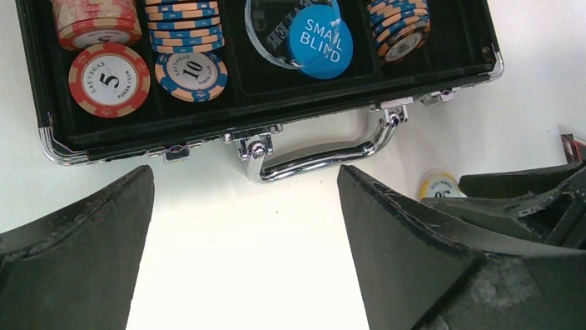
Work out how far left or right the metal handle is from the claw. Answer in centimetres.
Right: 0.4 cm.
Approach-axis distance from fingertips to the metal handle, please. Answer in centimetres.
3.5 cm.
